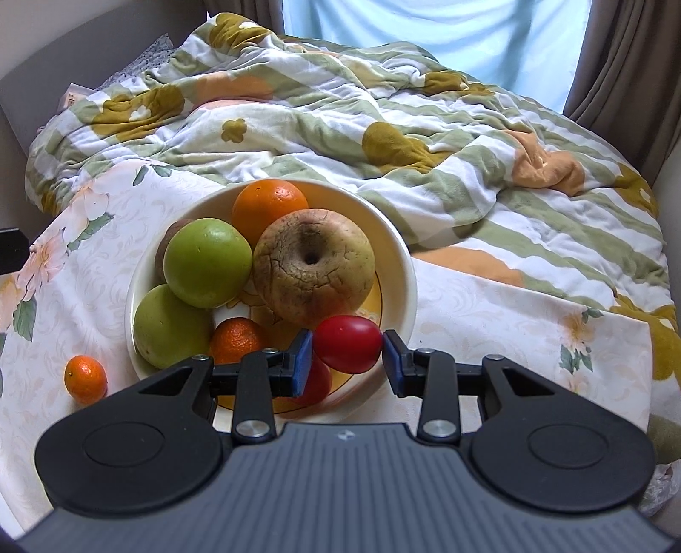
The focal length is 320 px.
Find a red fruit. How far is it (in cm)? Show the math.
Position in the image: (348, 342)
Edge pixels: (347, 315), (347, 373)
Span in pixels = 373 − 315 = 58 px
True span ≈ 2.5 cm
Depth = focal length × true span ÷ span in pixels = 320 × 2.5 ÷ 58 = 13.8 cm
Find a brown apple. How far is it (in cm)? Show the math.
Position in the image: (313, 260)
Edge pixels: (255, 287), (370, 245)
Span in pixels = √((370 − 255)² + (287 − 245)²) = 122 px
True span ≈ 6.8 cm
Depth = focal length × true span ÷ span in pixels = 320 × 6.8 ÷ 122 = 17.8 cm
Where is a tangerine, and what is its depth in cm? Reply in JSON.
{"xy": [266, 200], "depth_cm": 20.9}
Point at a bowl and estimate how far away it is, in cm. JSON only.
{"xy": [388, 306], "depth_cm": 20.0}
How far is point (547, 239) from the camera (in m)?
0.510
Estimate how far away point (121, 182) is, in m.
0.314
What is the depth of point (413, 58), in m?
0.875
